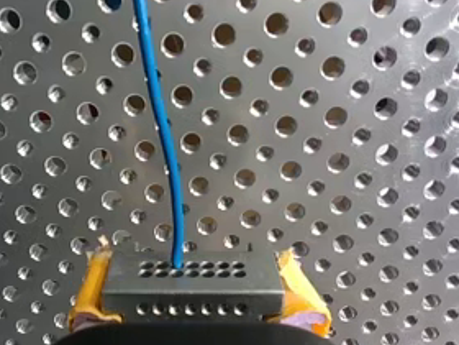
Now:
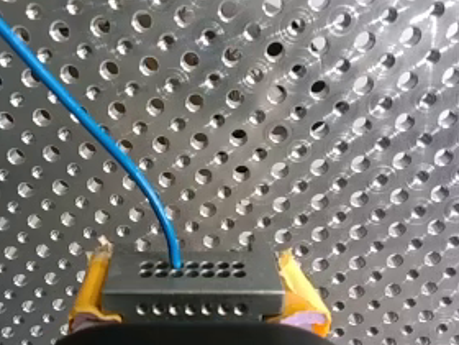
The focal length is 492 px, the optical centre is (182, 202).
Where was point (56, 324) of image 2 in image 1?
hidden
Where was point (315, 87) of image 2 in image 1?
out of view
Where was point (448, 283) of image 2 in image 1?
out of view
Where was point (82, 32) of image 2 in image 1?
out of view
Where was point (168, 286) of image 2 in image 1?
moved
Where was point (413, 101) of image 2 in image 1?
out of view
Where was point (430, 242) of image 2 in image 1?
out of view
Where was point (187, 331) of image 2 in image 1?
on the gripper
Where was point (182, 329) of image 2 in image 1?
on the gripper
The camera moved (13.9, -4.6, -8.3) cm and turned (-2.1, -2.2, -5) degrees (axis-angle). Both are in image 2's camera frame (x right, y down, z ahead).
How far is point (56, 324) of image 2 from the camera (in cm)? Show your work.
Match in image 1: hidden, so can't triangulate
Depth ≈ 31.9 cm
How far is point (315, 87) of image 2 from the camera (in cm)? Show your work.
Match in image 1: out of view, so can't triangulate
Depth ≈ 23.9 cm
